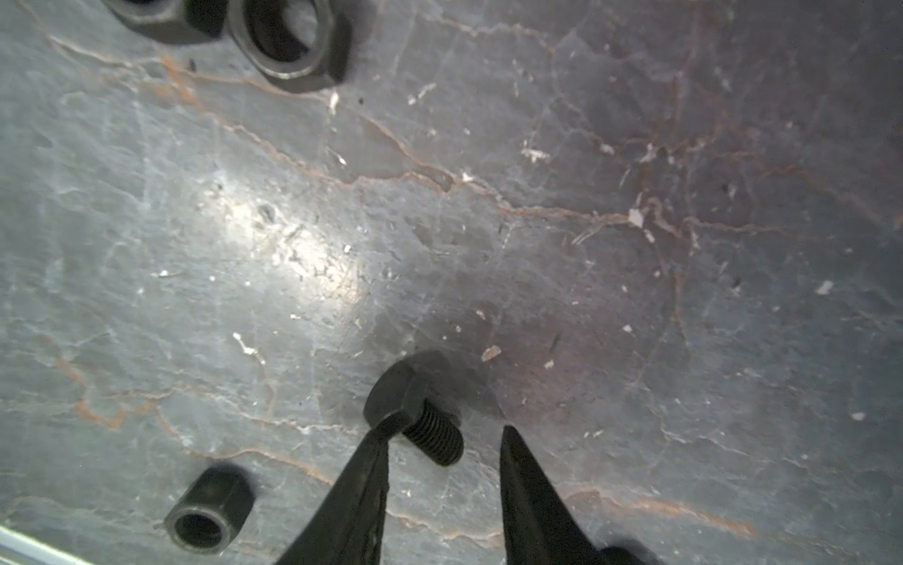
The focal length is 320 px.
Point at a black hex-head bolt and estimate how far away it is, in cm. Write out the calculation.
Location: (443, 442)
Endpoints: (376, 383), (459, 458)
Size in the image = √((459 − 376)² + (458 − 383)²) = 112 px
True size ≈ 3.4 cm
Depth = focal length × true size ÷ size in the image = 320 × 3.4 ÷ 112 = 9.7 cm
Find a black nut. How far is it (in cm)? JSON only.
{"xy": [299, 67], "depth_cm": 6.4}
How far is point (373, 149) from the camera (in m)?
0.08
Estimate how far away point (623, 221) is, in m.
0.09
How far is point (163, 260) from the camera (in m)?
0.09
